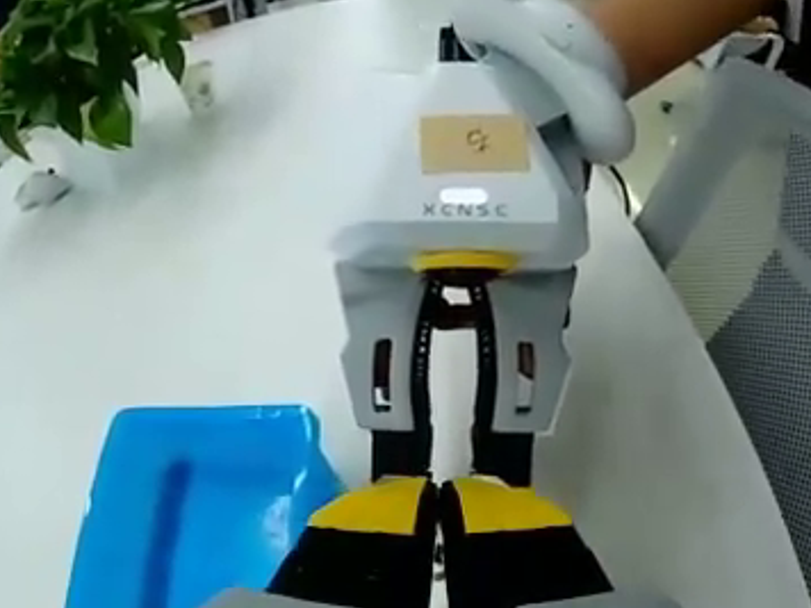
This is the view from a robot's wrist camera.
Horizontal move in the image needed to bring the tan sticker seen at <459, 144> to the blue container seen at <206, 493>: left.
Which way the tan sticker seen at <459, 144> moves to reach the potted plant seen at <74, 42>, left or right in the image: left.
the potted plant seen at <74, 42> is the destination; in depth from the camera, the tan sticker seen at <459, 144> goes farther
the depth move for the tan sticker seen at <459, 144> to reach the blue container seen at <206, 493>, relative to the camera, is farther
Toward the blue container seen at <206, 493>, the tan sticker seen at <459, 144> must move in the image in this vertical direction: down.
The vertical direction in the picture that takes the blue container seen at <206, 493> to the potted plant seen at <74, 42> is up.
